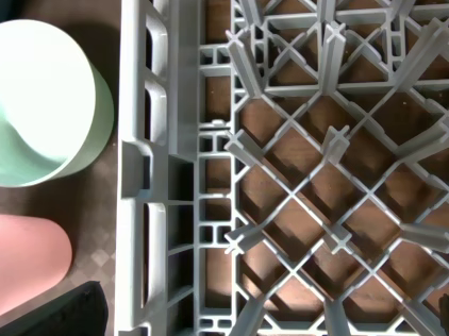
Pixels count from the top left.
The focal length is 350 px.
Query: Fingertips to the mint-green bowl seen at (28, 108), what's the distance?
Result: ~0.293 metres.
